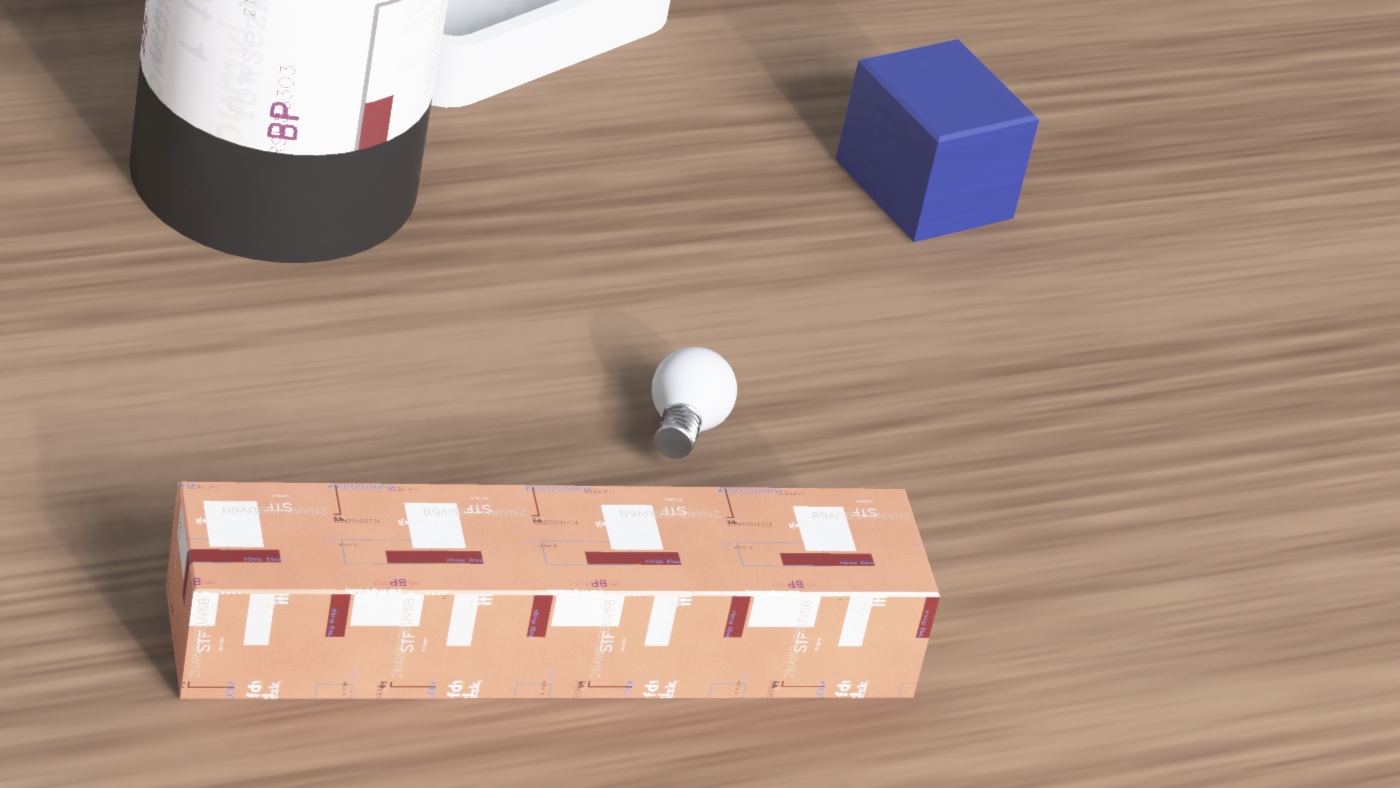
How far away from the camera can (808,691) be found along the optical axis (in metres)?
1.18

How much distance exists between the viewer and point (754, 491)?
118.5 cm

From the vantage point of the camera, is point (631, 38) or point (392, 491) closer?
point (392, 491)

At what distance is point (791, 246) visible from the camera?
1343 mm

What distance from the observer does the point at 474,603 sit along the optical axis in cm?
113.5

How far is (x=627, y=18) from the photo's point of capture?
1.41m

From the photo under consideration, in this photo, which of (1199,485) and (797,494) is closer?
(797,494)

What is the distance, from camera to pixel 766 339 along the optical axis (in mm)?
1304

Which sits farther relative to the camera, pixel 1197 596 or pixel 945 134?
pixel 945 134

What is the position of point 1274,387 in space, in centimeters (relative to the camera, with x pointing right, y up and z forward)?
(17.5, 0.2, 132.7)

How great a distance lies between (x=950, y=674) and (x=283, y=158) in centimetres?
25.0

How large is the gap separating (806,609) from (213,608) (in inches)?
6.24

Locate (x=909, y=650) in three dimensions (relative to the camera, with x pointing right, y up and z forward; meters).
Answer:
(0.057, -0.069, 1.175)

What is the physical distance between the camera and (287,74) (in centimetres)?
125.1

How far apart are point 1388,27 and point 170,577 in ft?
1.77

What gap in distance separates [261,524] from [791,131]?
1.028 feet

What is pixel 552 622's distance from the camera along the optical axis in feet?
3.76
